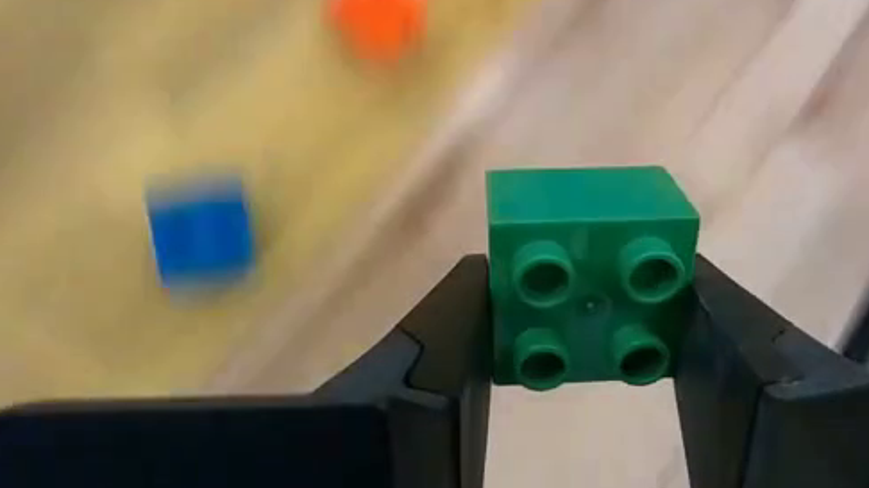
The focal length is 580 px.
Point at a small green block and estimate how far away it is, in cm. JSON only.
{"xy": [594, 227], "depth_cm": 8.7}
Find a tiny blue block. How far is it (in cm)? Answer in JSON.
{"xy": [197, 213], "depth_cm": 20.3}
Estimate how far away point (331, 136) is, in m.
0.241
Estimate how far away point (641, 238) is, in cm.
8.7
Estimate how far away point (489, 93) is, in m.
0.262
